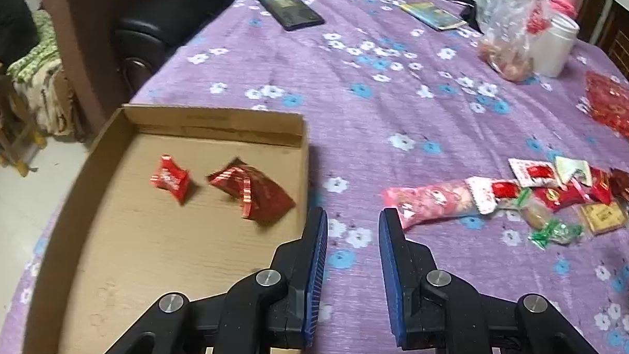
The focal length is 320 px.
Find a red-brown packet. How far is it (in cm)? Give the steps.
Pixel: (265, 202)
Opposite edges: (226, 166), (279, 219)
Apparent size = sqrt((279 - 226)^2 + (219 - 166)^2) = 75 px
Actual size: about 6.2 cm
Depth = focal length * actual size / apparent size = 320 * 6.2 / 75 = 26.5 cm
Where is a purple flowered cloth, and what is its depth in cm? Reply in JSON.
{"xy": [398, 101], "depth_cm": 38.2}
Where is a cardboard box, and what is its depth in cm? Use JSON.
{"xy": [123, 244], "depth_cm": 20.8}
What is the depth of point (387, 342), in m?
0.196
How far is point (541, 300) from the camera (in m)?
0.064
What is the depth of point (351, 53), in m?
0.455
